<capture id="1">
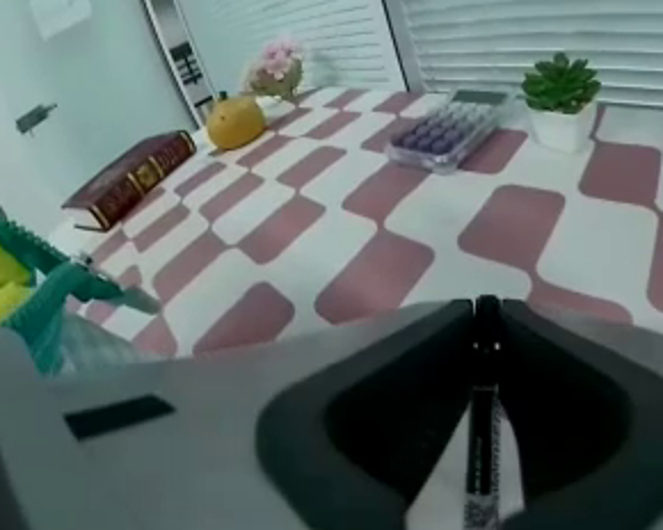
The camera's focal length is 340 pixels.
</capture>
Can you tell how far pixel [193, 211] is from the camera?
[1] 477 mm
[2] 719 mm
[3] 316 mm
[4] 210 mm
1
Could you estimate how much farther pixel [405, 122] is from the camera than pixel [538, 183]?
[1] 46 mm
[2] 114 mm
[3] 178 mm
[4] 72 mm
3
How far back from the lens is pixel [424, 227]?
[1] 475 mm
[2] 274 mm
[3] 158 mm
2
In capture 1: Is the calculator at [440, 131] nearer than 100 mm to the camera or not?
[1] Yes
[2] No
2
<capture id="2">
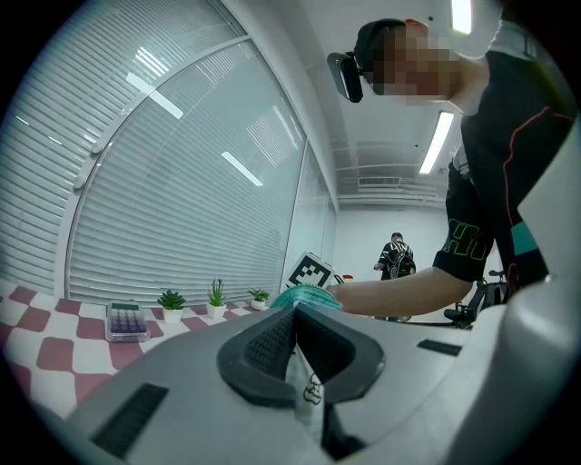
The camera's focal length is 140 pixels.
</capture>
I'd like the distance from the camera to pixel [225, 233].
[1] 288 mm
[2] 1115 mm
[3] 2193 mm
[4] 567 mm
4
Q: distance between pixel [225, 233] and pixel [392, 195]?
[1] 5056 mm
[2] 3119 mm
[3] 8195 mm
2
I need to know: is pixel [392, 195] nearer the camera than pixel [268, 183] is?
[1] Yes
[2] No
2
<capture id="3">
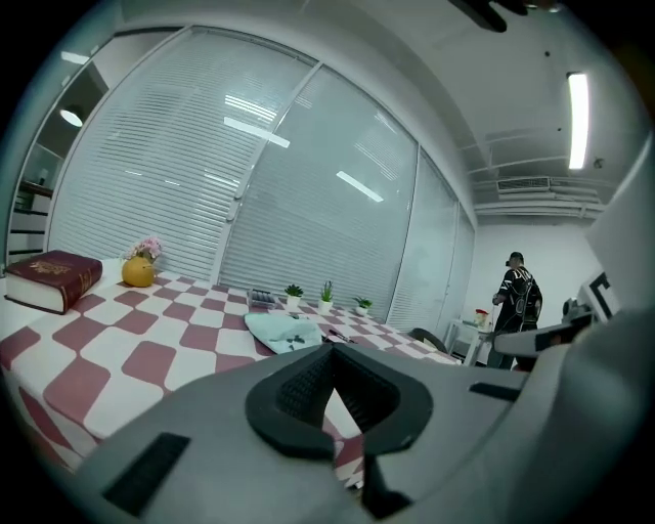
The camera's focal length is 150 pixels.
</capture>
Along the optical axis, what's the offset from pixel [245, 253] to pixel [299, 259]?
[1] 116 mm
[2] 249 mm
1
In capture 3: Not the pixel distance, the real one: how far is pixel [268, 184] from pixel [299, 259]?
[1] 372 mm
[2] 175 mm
1
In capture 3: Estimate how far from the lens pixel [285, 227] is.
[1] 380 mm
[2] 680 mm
2
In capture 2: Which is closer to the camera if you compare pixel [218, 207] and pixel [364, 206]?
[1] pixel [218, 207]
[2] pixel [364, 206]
1
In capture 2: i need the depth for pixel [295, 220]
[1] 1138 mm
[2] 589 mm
1
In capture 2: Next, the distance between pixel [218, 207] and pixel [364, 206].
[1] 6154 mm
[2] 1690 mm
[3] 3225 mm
3
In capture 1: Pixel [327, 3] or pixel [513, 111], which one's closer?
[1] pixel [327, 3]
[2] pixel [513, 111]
2
